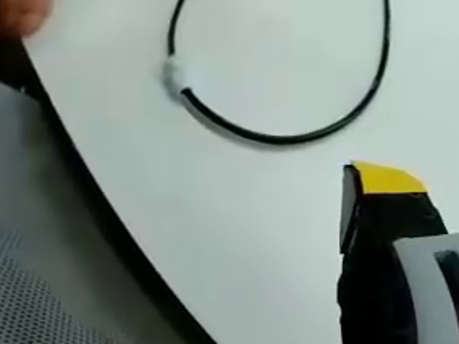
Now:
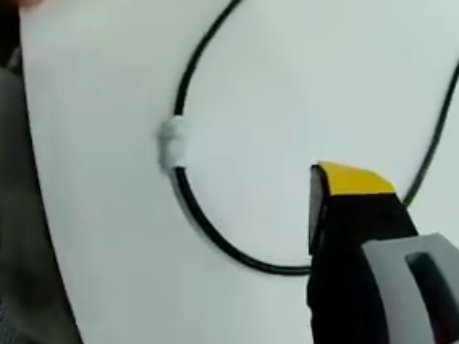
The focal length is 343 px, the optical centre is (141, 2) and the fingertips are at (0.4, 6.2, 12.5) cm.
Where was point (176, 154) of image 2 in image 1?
[180, 81]
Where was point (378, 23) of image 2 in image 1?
out of view
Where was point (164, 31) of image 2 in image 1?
[143, 12]
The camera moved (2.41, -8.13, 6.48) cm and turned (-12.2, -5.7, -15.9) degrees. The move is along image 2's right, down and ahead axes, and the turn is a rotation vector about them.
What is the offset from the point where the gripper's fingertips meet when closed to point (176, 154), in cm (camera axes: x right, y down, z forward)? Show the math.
Same point in image 1: (180, 81)
Lens distortion: noticeable, but triangulation still works here
Corrected for the turn = (180, 81) rotated by (12.2, 5.7, 15.9) degrees = (200, 20)
Disparity in y = 20 − 154 = -134 px
Pixels from centre = 20 − 2 = 18 px
Depth = (focal length × move down − pixels from centre × move ahead) ÷ disparity = (343 × (-8.13) − 18 × 6.48) ÷ (-134) = (-2788.59 − 116.64) ÷ (-134) = -2905.23 ÷ (-134) = 21.7 cm
Right of the camera ≈ 2.4 cm
Down from the camera ≈ 10.4 cm
Offset = (right, down, depth) − fingertips = (2.4, 10.4, 21.7) − (0.4, 6.2, 12.5) = (2.0, 4.2, 9.2) cm
Would the fingertips close on that exact spot? no
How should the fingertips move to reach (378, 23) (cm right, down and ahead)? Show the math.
Same point in image 1: out of view, so can't triangulate
Estimated depth ≈ 25.6 cm
Right of the camera ≈ 21.4 cm
Down from the camera ≈ 1.9 cm
Offset = (right, down, depth) − fingertips = (21.4, 1.9, 25.6) − (0.4, 6.2, 12.5) = (21.0, -4.3, 13.1) cm
Would the fingertips close on that exact spot? no
